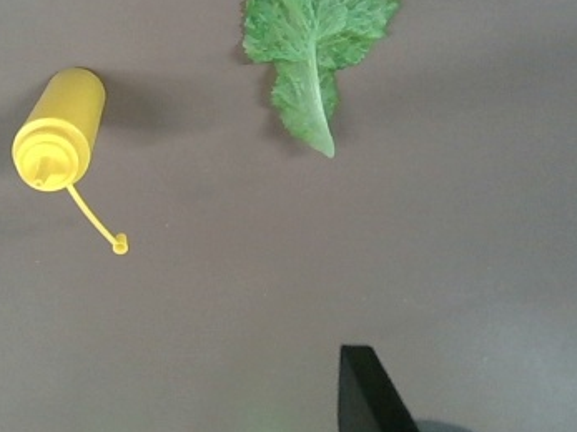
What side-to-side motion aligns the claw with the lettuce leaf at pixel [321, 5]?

right: 10.9 cm

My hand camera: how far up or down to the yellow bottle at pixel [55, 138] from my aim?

up: 2.6 cm

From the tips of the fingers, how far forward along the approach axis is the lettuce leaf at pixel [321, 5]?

34.5 cm

